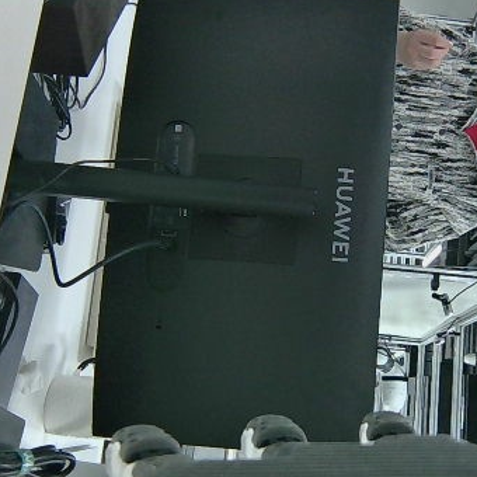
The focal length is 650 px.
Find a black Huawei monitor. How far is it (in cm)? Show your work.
Position in the image: (258, 96)
Endpoints: (109, 208), (383, 227)
Size in the image = sqrt((383 - 109)^2 + (227 - 208)^2) = 275 px
Physical size ≈ 31.3 cm
Depth = focal length * physical size / size in the image = 650 * 31.3 / 275 = 74.0 cm
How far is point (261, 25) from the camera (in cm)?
75.8
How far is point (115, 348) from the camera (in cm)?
72.7
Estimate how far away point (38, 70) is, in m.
0.689
